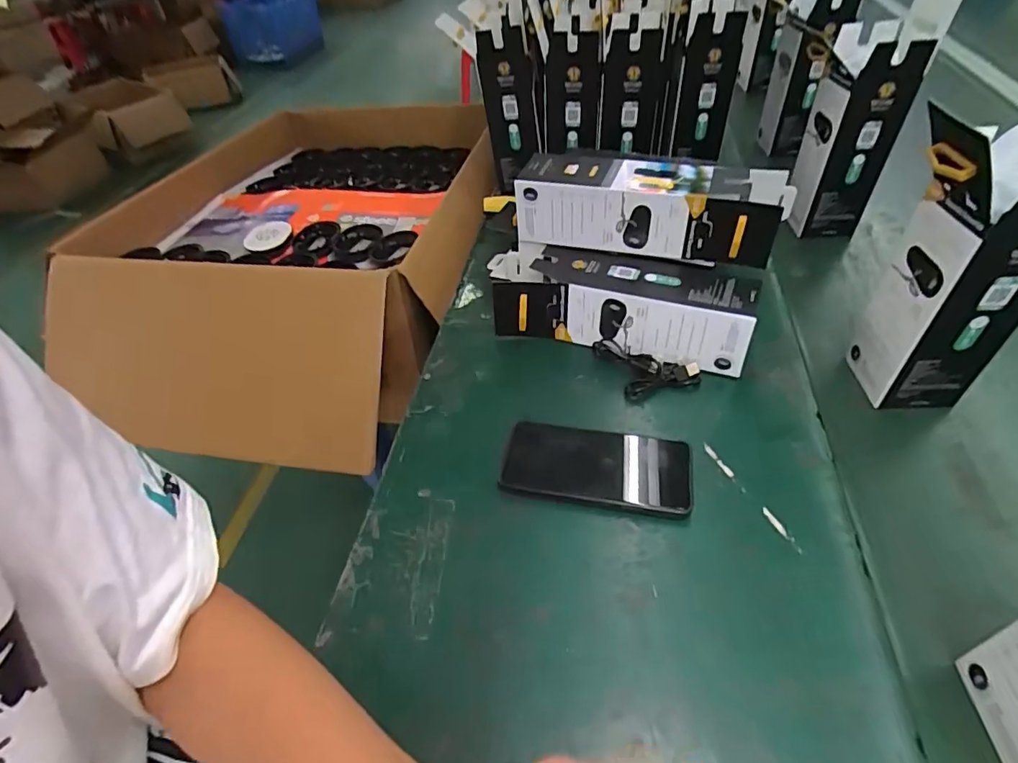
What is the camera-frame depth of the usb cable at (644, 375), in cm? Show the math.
Edges: (592, 348), (700, 377)
Real size across the line of sight ≈ 11.7 cm
Size in the image = √((700 - 592)² + (377 - 348)²) = 112 px
Focal length ≈ 530 px
Depth = focal length × real size / size in the image = 530 × 11.7 / 112 = 55.4 cm
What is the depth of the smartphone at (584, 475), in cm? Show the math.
Edges: (505, 453), (691, 482)
Real size across the line of sight ≈ 16.7 cm
Size in the image = √((691 - 505)² + (482 - 453)²) = 188 px
Depth = focal length × real size / size in the image = 530 × 16.7 / 188 = 47.1 cm
